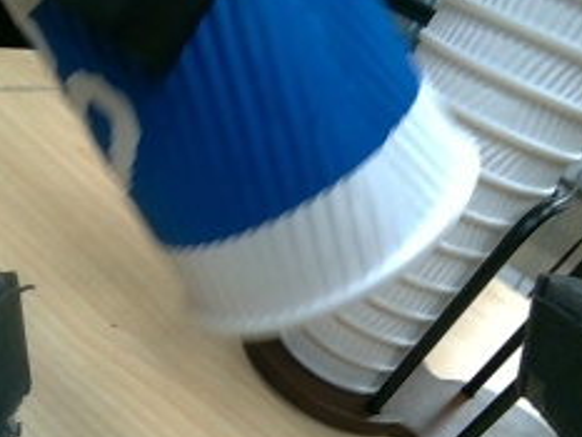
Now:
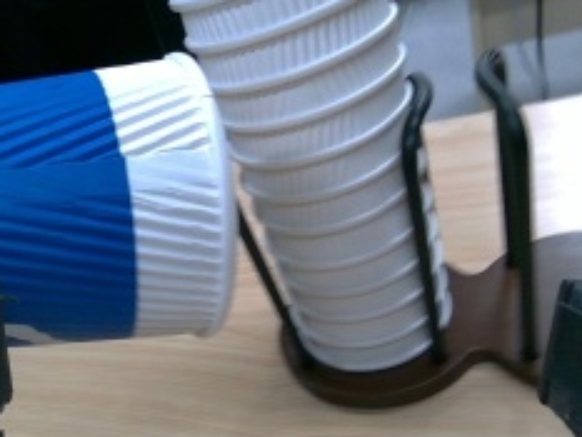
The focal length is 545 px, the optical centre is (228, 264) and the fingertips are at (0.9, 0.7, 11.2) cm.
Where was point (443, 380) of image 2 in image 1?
[362, 426]
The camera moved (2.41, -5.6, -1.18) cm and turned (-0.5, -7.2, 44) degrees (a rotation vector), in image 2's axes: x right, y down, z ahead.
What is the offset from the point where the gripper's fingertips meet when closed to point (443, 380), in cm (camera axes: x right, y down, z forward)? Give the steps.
In image 1: (362, 426)
Lens distortion: small
Without the rotation = (362, 426) rotated by (0.5, 7.2, -44) degrees = (509, 258)
Parallax in y = 258 - 380 = -122 px
Pixels from centre = 258 - 264 = -6 px
Depth = (focal length * move down - pixels from centre * move ahead) / parallax = (545 * (-5.6) - (-6) * (-1.18)) / (-122) = (-3052 - 7.08) / (-122) = -3059.08 / (-122) = 25.1 cm
Right of the camera = (x - centre x) * depth / focal length = (443 - 228) * 25.1 / 545 = 9.9 cm
Down from the camera = (y - centre y) * depth / focal length = (380 - 264) * 25.1 / 545 = 5.3 cm
From the fingertips = (right, down, depth) - fingertips = (9.9, 5.3, 25.1) - (0.9, 0.7, 11.2) = (9.0, 4.6, 13.9) cm
Between the fingers? no
